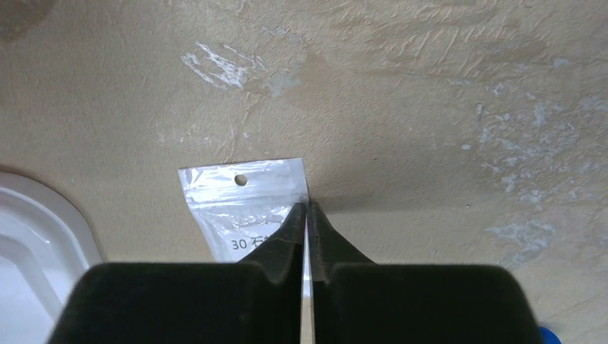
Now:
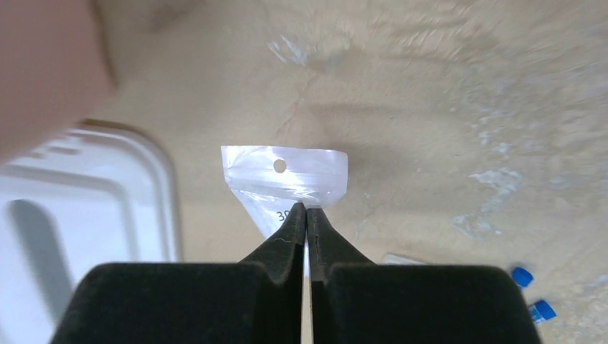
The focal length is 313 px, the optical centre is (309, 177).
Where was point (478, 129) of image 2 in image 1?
[501, 172]
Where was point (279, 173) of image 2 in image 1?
moved
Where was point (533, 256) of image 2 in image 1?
[561, 316]
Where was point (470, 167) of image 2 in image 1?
[486, 219]
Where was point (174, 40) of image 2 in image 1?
[39, 51]
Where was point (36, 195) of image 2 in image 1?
out of view
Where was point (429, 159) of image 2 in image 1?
[429, 210]
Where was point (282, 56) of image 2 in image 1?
[205, 73]
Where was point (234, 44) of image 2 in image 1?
[131, 57]
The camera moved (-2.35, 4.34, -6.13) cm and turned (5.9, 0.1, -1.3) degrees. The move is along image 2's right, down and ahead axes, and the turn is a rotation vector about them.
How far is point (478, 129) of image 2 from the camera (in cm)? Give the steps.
Match in image 1: (501, 172)
Lens distortion: small
Without the rotation = (501, 172) rotated by (-5.9, -0.1, 1.3) degrees = (501, 209)
Shift in y = 209 - 129 = 80 px
Pixels from centre = 209 - 177 = 32 px
Depth = (focal length * move down - pixels from centre * move ahead) / shift = (313 * 4.34 - 32 * (-6.13)) / 80 = (1358.42 - (-196.16)) / 80 = 1554.58 / 80 = 19.4 cm
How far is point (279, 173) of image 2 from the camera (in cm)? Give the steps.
Match in image 1: it moved, so can't triangulate
Depth: about 13.7 cm
